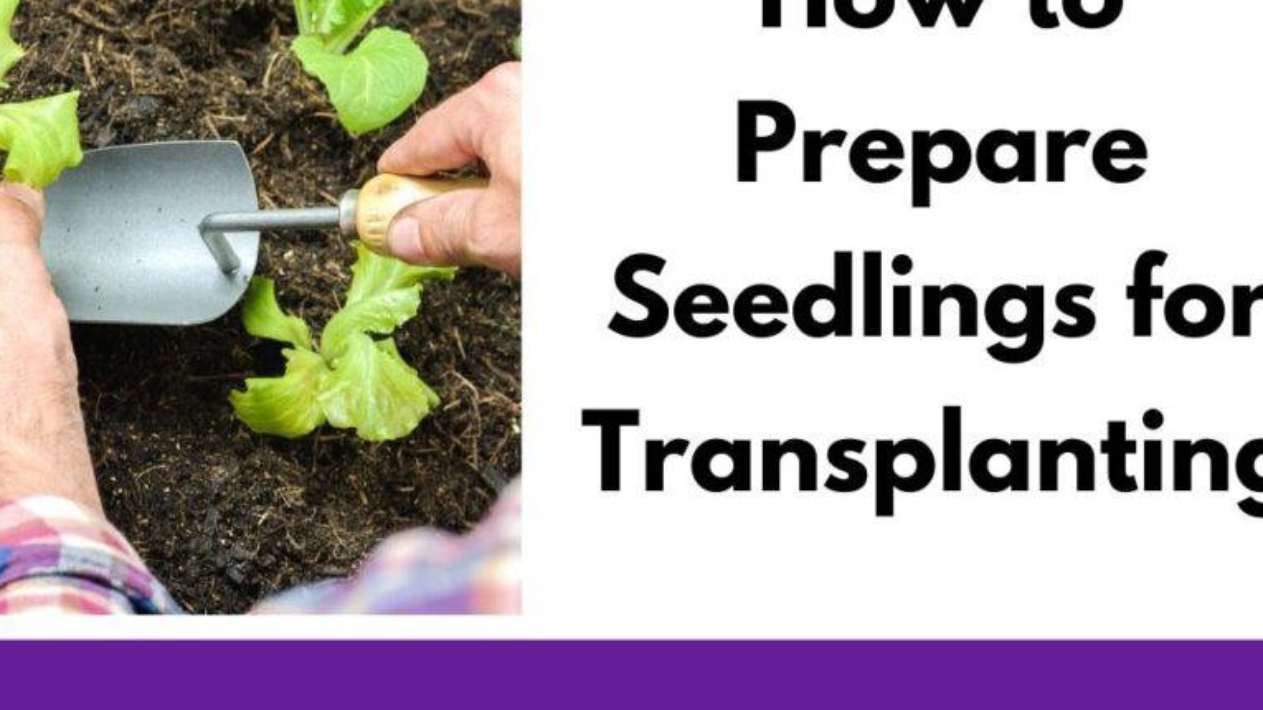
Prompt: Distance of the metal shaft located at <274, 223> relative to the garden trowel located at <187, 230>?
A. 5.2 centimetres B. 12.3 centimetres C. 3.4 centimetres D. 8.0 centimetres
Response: A.

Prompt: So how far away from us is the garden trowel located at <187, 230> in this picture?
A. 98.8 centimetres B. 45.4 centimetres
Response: A.

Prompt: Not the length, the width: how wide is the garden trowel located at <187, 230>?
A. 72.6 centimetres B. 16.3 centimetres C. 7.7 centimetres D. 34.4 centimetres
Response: C.

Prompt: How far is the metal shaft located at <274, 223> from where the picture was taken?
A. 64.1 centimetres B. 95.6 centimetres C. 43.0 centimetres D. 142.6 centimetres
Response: B.

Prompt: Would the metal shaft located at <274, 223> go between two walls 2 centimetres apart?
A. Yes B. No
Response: A.

